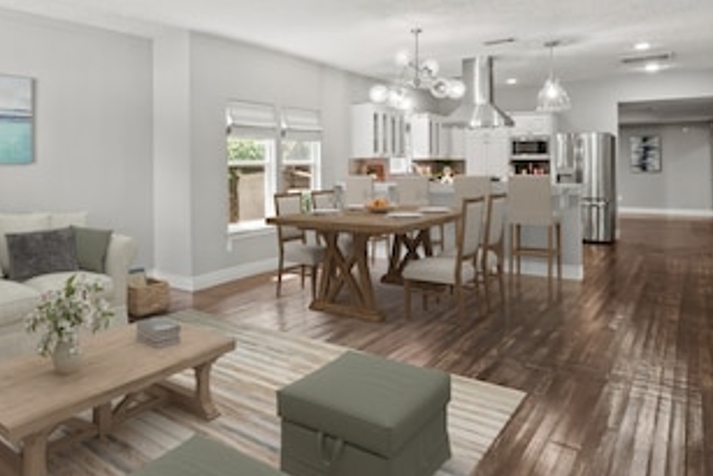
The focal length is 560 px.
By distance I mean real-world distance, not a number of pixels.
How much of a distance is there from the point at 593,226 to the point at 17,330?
28.8 ft

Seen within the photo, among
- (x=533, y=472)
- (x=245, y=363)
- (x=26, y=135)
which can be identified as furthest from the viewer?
(x=26, y=135)

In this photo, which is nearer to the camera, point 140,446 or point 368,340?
point 140,446

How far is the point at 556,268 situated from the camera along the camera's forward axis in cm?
701

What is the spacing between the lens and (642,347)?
4666mm

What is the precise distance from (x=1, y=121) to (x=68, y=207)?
1.04 metres

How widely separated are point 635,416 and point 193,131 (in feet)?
13.6

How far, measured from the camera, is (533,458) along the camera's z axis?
291 centimetres

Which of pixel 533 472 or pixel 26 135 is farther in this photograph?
pixel 26 135

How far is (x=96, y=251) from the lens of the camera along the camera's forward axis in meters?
4.10

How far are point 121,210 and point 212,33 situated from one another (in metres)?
2.10

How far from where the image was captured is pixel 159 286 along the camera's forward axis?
15.3 ft

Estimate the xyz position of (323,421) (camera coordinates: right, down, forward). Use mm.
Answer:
(-168, 699, 2343)

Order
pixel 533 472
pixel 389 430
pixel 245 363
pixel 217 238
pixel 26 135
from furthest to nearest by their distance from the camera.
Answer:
1. pixel 217 238
2. pixel 26 135
3. pixel 245 363
4. pixel 533 472
5. pixel 389 430

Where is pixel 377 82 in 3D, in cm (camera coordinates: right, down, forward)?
(25, -259, 922)

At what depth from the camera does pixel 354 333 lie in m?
4.53

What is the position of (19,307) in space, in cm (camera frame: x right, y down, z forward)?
(-221, 47, 333)

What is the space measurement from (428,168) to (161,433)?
25.8 feet

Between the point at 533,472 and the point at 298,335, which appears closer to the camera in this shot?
the point at 533,472

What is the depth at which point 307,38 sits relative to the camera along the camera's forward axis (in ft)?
19.5

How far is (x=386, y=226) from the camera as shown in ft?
15.0

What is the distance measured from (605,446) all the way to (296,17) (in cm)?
393

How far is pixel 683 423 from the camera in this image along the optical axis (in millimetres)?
3438
